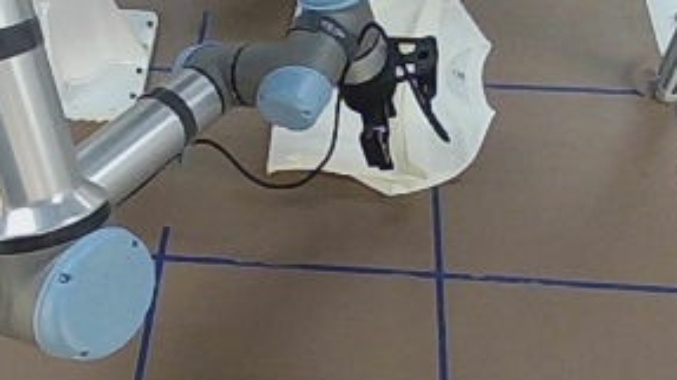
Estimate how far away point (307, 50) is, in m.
0.966
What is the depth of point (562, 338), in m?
1.179
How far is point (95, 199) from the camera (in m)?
0.728
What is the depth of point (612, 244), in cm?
126.6
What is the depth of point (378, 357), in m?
1.159
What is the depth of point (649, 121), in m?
1.407
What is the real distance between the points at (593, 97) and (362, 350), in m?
0.642
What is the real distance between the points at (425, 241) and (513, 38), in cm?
49.0
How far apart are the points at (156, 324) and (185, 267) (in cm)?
10.0
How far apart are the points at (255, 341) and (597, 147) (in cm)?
64.8
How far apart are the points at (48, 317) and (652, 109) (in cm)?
111.4
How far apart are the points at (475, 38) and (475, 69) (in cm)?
7.9
